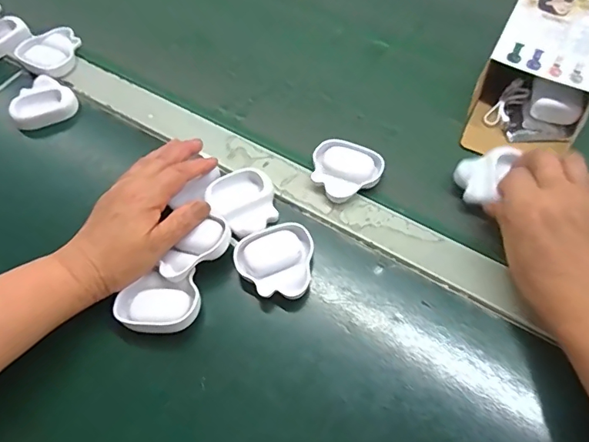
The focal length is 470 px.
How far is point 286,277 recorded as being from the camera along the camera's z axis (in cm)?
37.4

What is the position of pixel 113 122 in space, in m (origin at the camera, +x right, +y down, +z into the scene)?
(-0.182, -0.100, 0.480)

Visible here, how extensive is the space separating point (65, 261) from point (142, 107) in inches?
8.05

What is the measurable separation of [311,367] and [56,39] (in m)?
0.444

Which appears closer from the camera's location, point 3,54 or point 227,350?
point 227,350

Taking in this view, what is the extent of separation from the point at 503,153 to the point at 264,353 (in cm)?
26.0

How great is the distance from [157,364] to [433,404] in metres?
0.202

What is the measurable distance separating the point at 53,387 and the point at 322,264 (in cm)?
21.6

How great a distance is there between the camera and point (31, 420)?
12.99 inches

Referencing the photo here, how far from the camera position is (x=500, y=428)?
320 mm

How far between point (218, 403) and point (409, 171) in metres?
0.257

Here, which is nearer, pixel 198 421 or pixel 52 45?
pixel 198 421

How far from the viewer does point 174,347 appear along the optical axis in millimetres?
358

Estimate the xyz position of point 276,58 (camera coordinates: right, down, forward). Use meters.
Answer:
(-0.020, -0.178, 0.519)

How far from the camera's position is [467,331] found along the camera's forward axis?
1.169 ft

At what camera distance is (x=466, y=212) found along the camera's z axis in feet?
1.345

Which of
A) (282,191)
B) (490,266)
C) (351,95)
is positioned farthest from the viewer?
(351,95)

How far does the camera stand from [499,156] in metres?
0.403

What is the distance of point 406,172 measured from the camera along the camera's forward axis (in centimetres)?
43.4

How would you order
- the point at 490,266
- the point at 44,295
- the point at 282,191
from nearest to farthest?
1. the point at 44,295
2. the point at 490,266
3. the point at 282,191

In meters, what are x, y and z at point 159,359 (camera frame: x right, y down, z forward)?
(-0.100, 0.102, 0.353)

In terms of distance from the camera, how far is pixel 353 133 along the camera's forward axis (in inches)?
18.13

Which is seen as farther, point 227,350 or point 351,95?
point 351,95
